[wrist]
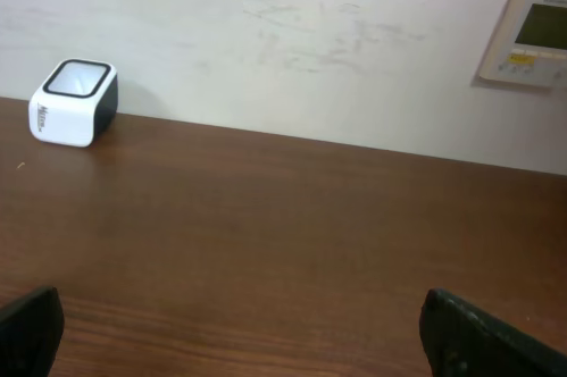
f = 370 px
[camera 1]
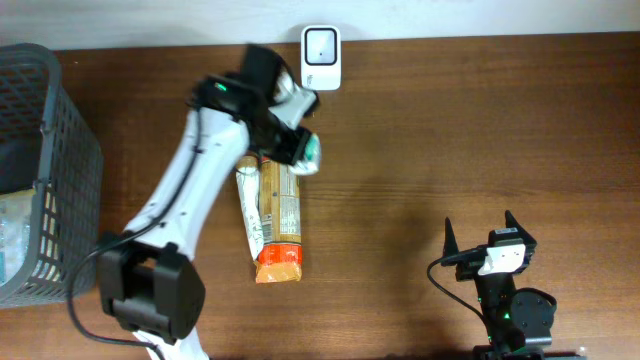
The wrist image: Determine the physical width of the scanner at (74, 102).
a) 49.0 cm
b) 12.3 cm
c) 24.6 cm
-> b)
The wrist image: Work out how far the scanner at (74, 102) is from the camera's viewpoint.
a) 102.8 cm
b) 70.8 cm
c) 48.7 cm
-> c)
